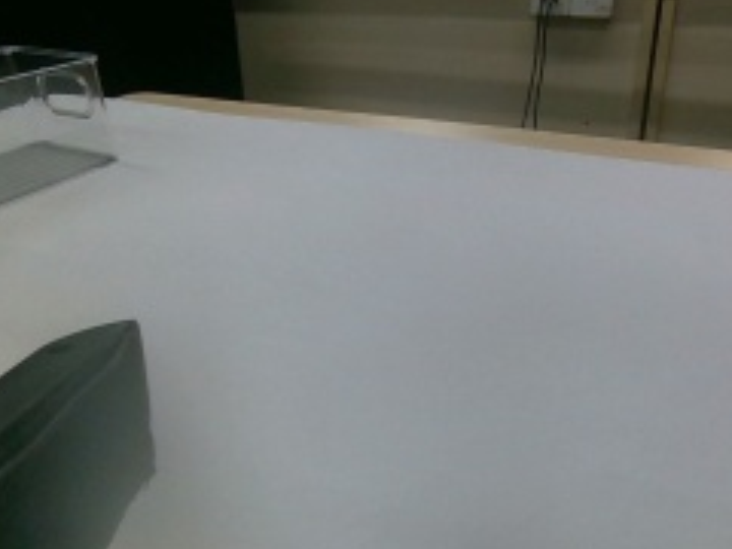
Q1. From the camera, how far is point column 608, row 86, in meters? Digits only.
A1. 1.466

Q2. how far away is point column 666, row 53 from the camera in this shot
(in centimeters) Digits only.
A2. 139.8

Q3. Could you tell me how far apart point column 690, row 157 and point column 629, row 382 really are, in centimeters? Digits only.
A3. 31.4

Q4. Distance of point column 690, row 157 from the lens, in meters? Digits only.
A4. 0.480

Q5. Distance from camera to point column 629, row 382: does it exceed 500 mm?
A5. no

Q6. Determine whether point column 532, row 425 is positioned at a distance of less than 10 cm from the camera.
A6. no

